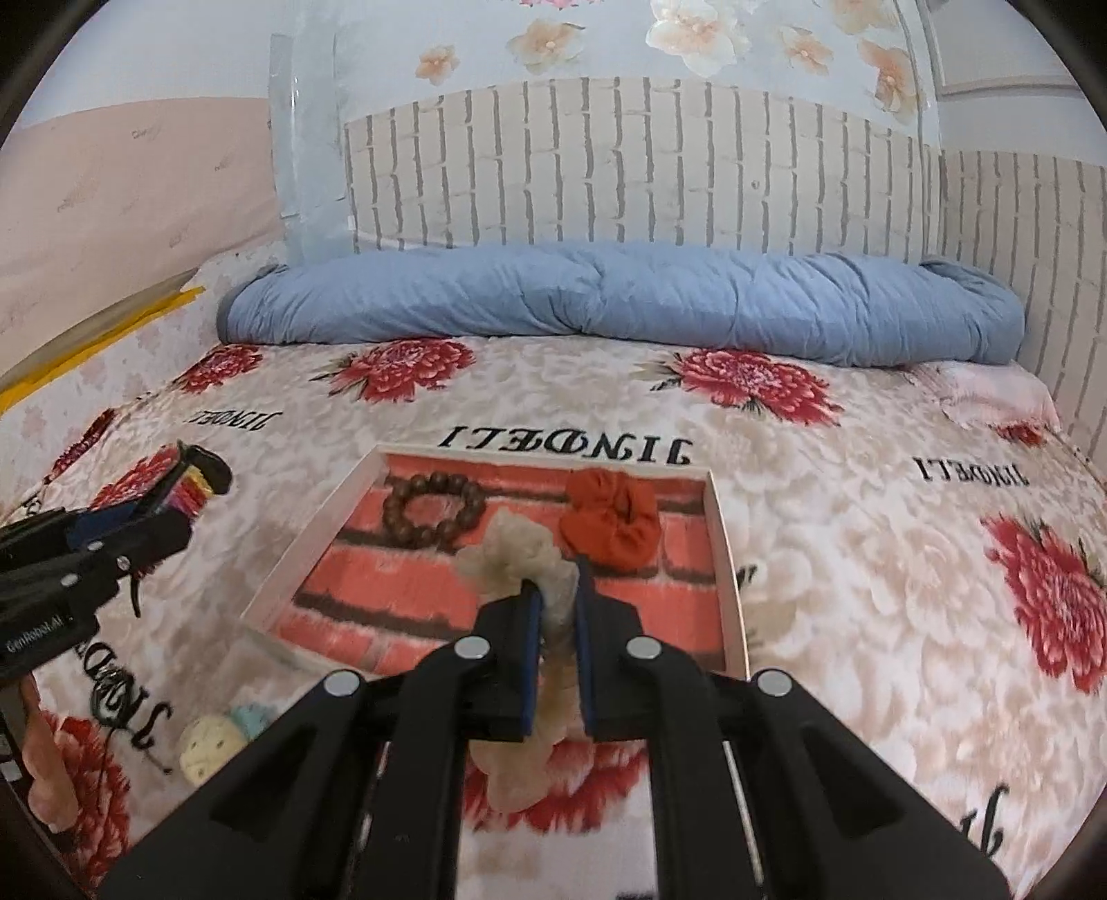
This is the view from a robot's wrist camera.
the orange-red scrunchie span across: 73 millimetres.
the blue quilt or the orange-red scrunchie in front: The orange-red scrunchie.
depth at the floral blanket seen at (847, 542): 308 millimetres.
